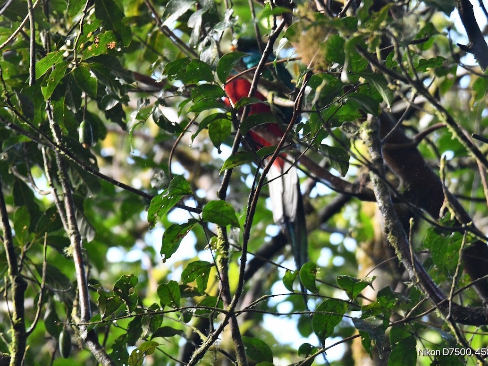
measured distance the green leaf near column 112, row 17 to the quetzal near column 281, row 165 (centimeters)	60.7
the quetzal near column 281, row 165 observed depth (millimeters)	1592
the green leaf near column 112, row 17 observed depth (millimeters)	1062
